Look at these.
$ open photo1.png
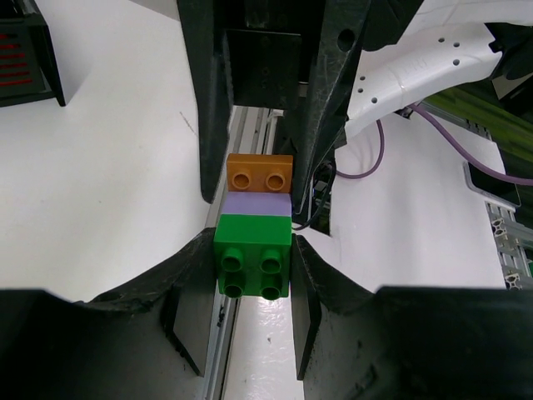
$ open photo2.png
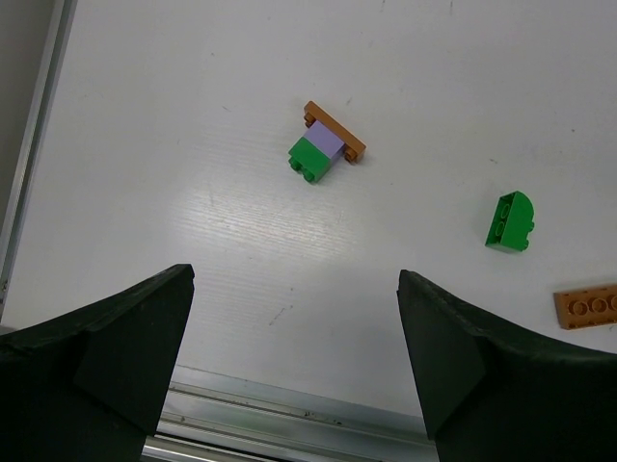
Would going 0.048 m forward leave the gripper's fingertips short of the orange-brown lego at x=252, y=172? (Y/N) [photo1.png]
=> N
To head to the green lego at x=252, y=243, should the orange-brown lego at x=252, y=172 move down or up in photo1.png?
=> Down
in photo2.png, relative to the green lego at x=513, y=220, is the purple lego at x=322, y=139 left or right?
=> Left
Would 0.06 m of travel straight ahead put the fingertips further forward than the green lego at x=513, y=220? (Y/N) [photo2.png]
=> N
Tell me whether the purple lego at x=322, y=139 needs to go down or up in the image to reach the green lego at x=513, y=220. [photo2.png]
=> Down
